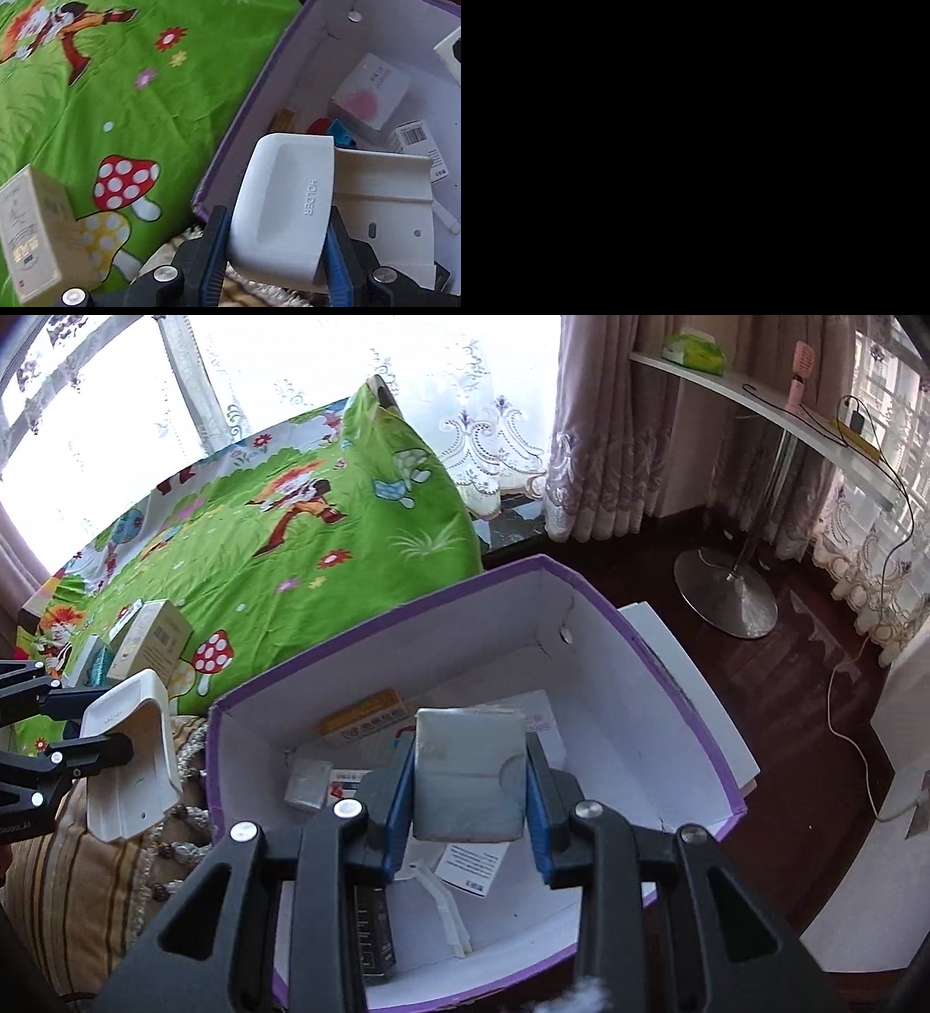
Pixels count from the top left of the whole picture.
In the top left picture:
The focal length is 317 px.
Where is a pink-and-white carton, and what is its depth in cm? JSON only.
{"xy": [368, 97], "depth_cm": 33.7}
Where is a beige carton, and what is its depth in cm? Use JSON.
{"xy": [29, 238], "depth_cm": 16.1}
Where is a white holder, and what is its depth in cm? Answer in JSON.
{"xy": [284, 202], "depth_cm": 11.1}
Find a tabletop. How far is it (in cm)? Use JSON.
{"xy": [156, 94], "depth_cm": 26.7}
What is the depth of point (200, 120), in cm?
25.1
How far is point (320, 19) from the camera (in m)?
0.362
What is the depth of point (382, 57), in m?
0.403
